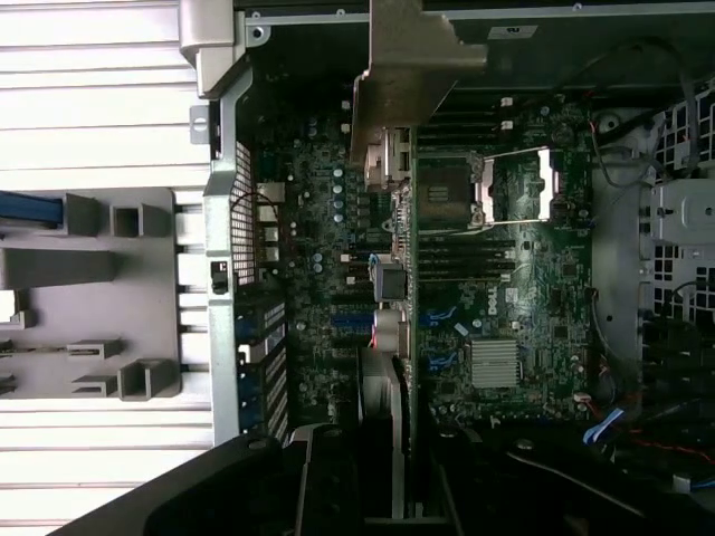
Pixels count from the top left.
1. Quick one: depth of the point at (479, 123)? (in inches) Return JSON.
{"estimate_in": 15.7}
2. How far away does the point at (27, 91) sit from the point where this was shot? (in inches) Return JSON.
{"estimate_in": 17.0}
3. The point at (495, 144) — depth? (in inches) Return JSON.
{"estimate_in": 15.8}
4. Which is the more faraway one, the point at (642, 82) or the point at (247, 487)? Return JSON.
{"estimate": "point at (642, 82)"}
